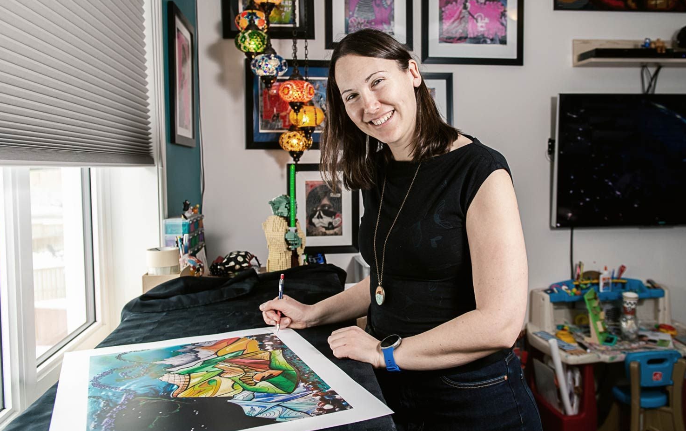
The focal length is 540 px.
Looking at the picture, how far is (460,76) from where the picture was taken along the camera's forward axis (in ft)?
8.73

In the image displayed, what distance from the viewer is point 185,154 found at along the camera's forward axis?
7.30 feet

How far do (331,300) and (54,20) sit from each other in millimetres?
835

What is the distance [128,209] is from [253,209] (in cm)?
86

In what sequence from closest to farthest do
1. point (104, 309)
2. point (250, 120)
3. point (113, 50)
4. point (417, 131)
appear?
point (417, 131), point (113, 50), point (104, 309), point (250, 120)

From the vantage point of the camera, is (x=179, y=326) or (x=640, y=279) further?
(x=640, y=279)

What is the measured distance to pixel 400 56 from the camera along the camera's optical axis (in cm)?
106

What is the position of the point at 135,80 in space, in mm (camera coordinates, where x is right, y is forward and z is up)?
(-639, 1655, 416)

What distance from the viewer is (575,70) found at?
2747 millimetres

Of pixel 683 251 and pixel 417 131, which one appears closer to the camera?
pixel 417 131

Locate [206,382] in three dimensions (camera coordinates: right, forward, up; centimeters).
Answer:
(-20, 80, -25)

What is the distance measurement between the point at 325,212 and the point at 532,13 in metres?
1.43

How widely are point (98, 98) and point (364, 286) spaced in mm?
837

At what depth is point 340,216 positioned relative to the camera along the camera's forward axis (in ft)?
8.68

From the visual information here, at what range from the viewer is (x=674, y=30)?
9.17 feet

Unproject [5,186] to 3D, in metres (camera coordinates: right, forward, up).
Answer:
(-0.72, 1.15, 0.06)

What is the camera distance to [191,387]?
2.56 feet

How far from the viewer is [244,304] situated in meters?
1.30

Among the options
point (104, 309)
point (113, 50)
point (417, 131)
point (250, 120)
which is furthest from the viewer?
point (250, 120)

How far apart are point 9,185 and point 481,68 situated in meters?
2.17

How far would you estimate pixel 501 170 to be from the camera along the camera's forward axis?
0.97 metres

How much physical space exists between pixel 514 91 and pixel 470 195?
1.94 meters
